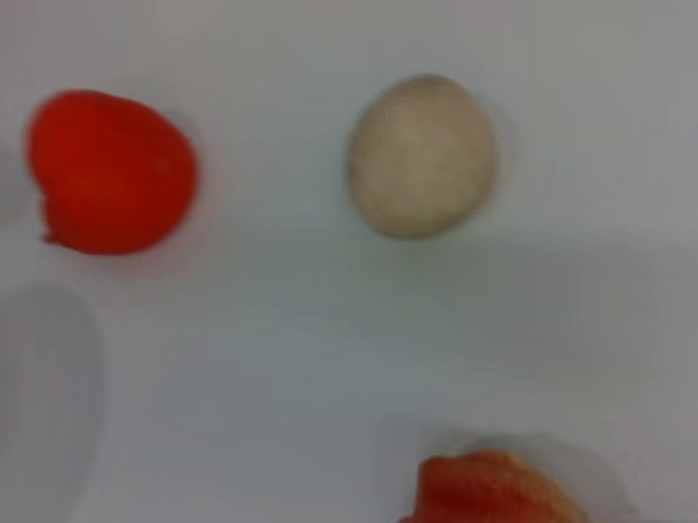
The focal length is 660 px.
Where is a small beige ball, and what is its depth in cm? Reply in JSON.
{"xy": [422, 151], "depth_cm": 22.9}
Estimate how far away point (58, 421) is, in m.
0.317
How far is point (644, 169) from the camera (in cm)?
23.4
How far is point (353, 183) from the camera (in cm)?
24.4
